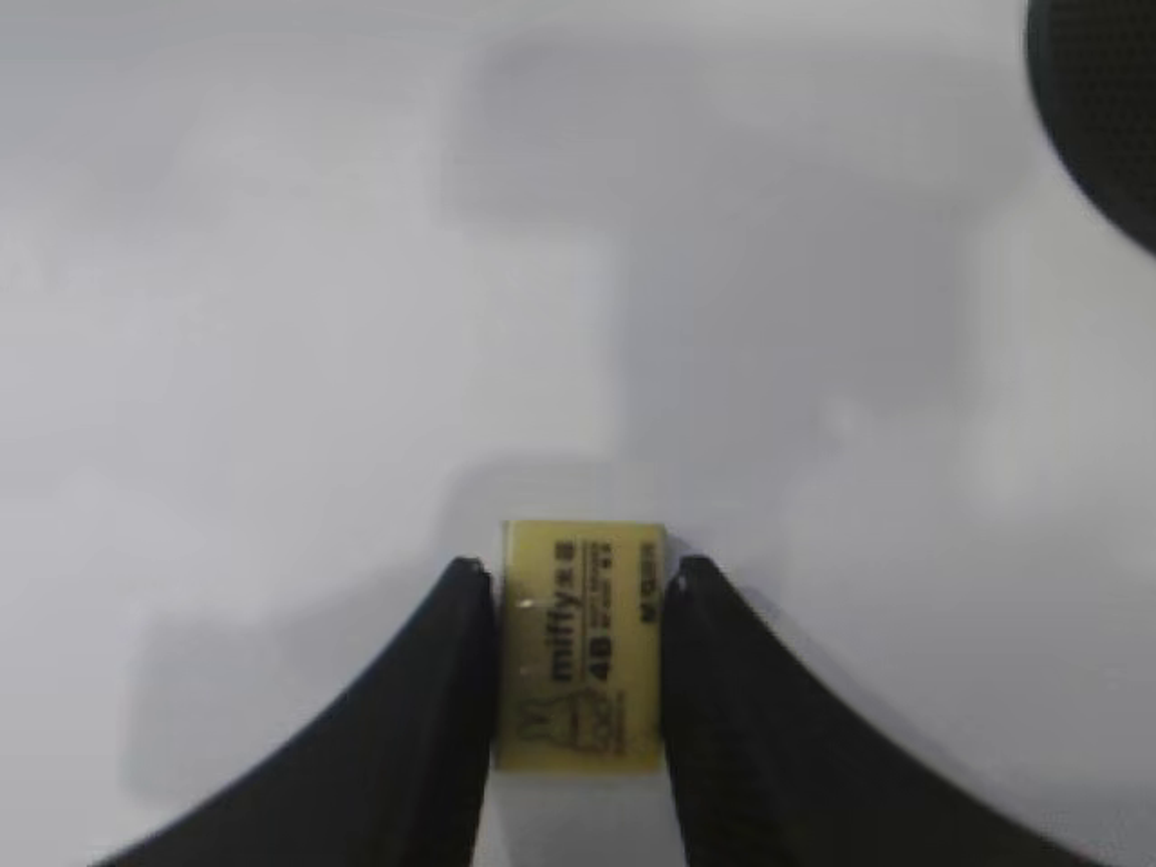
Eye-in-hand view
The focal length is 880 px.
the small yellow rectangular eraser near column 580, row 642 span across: 2 centimeters
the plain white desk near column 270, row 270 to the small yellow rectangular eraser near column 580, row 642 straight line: 7 centimeters
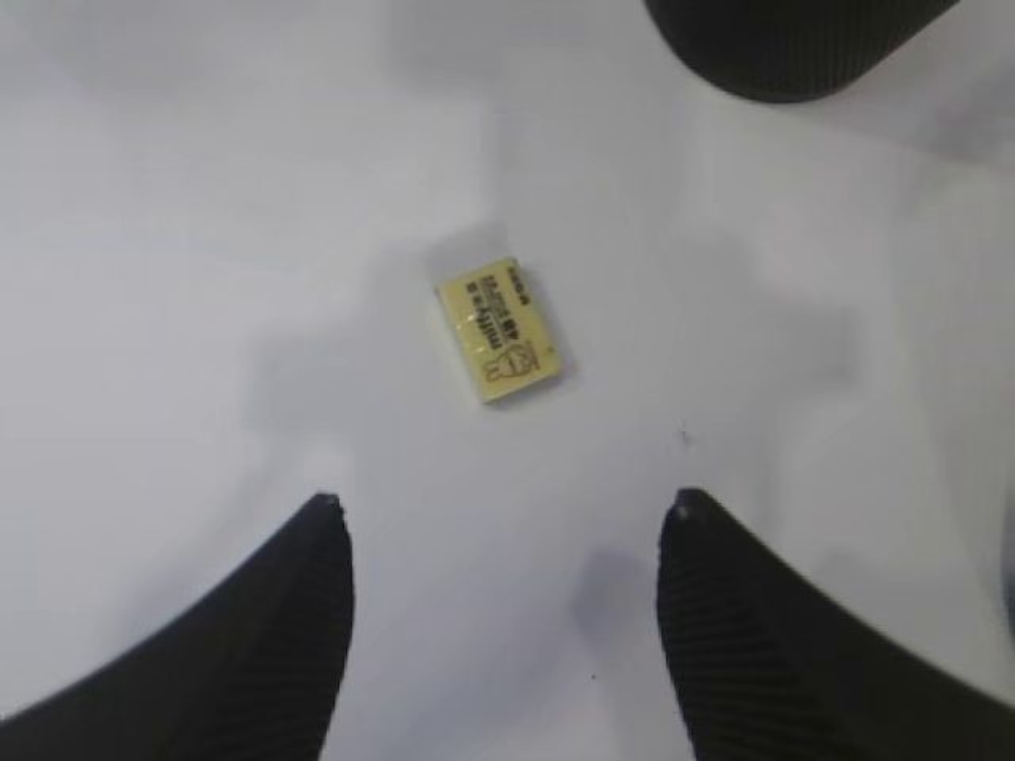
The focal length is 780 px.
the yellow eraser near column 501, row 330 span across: 2 centimeters
